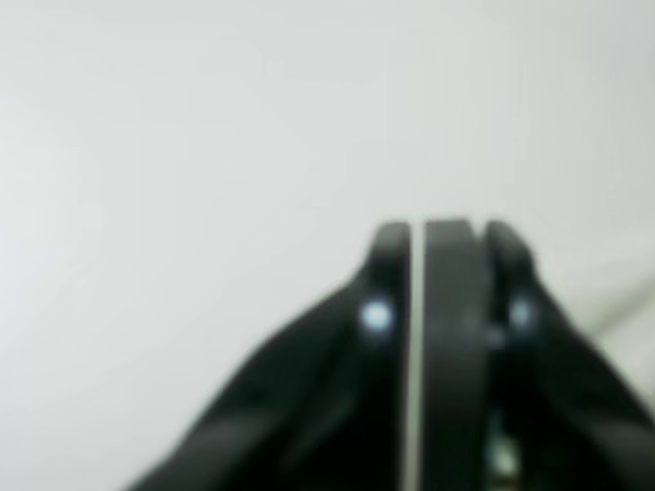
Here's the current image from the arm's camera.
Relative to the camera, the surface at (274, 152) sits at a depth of 0.190 m.
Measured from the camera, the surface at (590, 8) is 0.231 m away.
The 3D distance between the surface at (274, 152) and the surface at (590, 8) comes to 0.107 m.
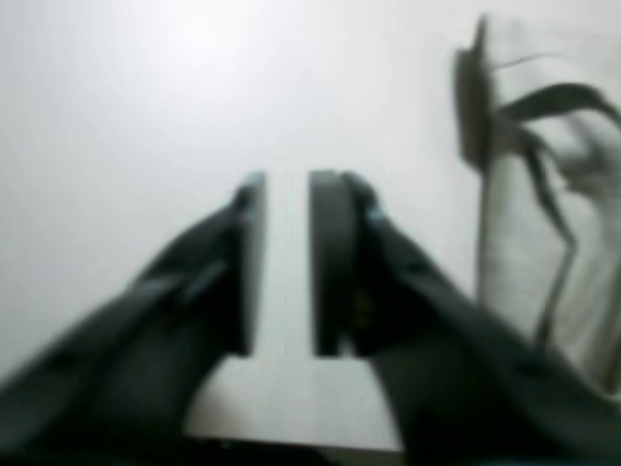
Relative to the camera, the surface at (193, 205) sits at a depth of 0.181 m.
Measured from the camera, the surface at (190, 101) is 0.184 m away.
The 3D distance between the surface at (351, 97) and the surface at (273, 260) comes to 0.090 m.
